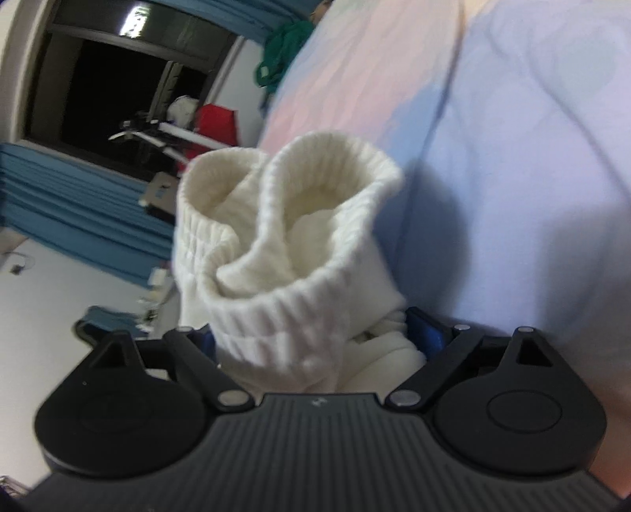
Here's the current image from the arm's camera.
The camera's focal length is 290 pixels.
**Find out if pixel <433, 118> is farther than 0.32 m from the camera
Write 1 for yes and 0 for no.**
0

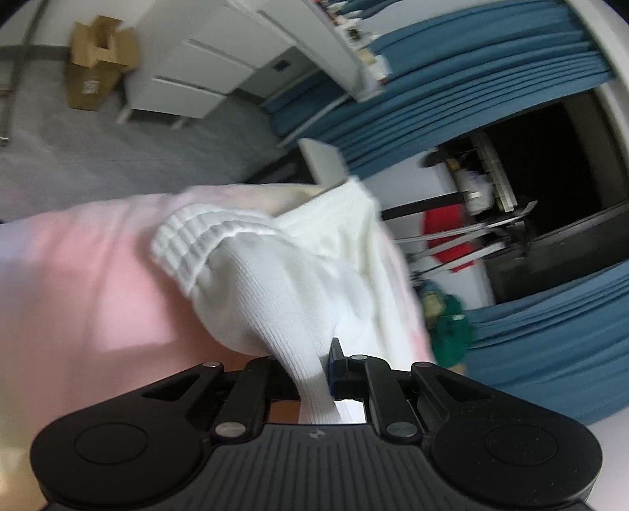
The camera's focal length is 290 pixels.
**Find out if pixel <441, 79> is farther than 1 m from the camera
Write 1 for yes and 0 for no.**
1

